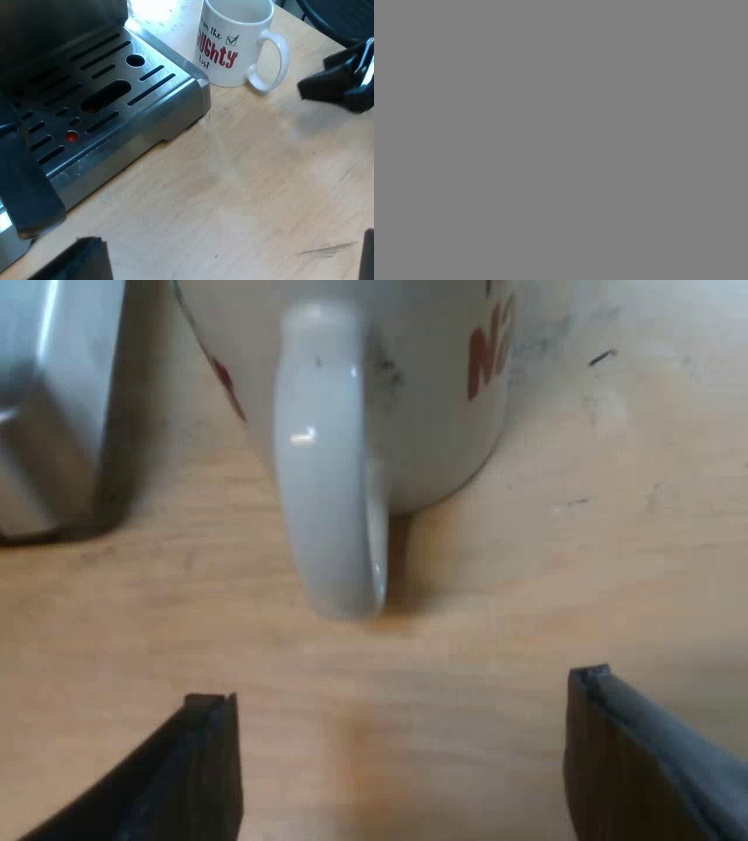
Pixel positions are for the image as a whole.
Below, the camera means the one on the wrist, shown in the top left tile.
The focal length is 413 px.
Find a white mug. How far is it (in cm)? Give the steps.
Position in the image: (232, 42)
Endpoints: (197, 45), (287, 45)
Size in pixels = 287 − 197 = 90 px
Actual size ≈ 10.7 cm
Depth = focal length × actual size / size in pixels = 413 × 10.7 / 90 = 49.1 cm
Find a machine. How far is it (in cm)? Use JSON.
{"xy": [24, 188], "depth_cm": 17.0}
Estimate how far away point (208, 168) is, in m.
0.439
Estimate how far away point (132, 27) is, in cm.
45.9
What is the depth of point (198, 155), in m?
0.446
